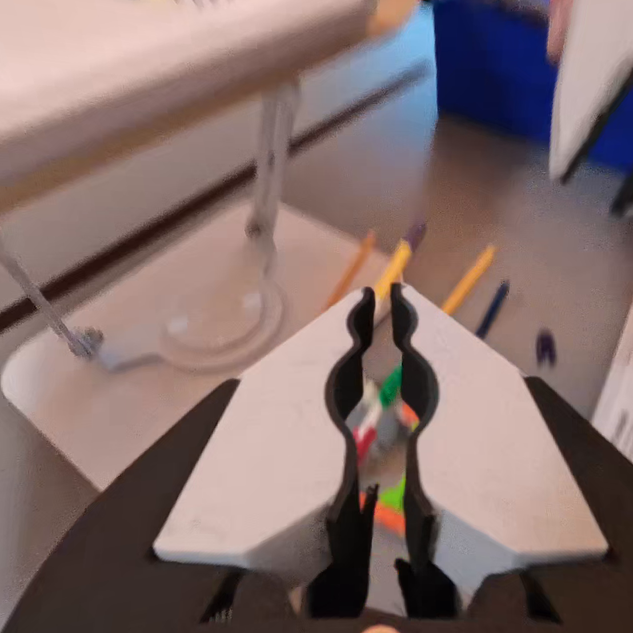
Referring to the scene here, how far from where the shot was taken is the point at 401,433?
0.251m

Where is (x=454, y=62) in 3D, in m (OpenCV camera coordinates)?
(0.134, -0.237, 0.428)

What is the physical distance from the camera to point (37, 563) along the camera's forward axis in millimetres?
236

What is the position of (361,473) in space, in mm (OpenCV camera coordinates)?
(27, 84, 240)

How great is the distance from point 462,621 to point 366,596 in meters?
0.178

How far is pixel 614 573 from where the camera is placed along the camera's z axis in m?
0.054

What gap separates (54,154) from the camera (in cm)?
15.8

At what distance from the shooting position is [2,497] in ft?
0.857

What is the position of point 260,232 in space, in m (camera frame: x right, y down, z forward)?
(-0.035, -0.059, 0.346)

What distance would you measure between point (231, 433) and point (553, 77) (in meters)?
0.431

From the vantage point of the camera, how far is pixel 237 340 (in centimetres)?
29.7

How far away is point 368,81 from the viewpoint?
53.7 centimetres

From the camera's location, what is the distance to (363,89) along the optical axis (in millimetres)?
525

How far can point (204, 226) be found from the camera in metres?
0.393
